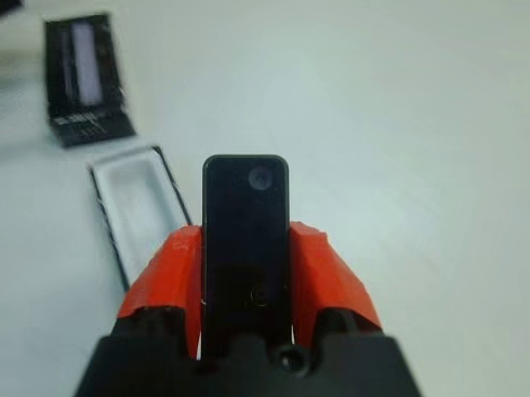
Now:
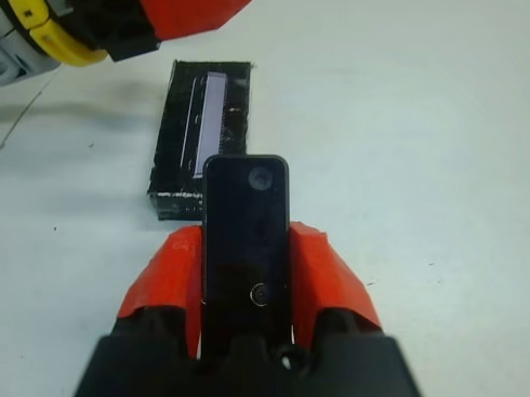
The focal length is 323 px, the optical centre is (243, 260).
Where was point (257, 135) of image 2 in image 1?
[132, 72]
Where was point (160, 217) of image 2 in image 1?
[65, 146]
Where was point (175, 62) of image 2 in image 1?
[45, 22]
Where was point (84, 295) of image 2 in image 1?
[19, 216]
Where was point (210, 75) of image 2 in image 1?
[77, 28]
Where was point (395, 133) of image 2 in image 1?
[237, 53]
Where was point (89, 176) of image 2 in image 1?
out of view
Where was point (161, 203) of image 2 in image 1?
[63, 132]
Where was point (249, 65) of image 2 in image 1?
[108, 15]
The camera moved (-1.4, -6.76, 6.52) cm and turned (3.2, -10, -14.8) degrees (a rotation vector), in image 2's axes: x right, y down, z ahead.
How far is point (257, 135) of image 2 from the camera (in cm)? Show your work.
Same point in image 1: (132, 72)
Lens distortion: small
Without the rotation = (132, 72) rotated by (-3.2, 10, 14.8) degrees = (239, 87)
Parallax in y = 87 − 135 = -48 px
Pixels from centre = 87 − 260 = -173 px
Depth = (focal length × move down − pixels from centre × move ahead) ÷ parallax = (323 × (-6.76) − (-173) × 6.52) ÷ (-48) = (-2183.48 − (-1127.96)) ÷ (-48) = -1055.52 ÷ (-48) = 22.0 cm
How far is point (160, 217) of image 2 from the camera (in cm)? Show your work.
Same point in image 1: (65, 146)
Lens distortion: small
Without the rotation = (65, 146) rotated by (-3.2, 10, 14.8) degrees = (164, 142)
Parallax in y = 142 − 217 = -75 px
Pixels from centre = 142 − 260 = -118 px
Depth = (focal length × move down − pixels from centre × move ahead) ÷ parallax = (323 × (-6.76) − (-118) × 6.52) ÷ (-75) = (-2183.48 − (-769.36)) ÷ (-75) = -1414.12 ÷ (-75) = 18.9 cm
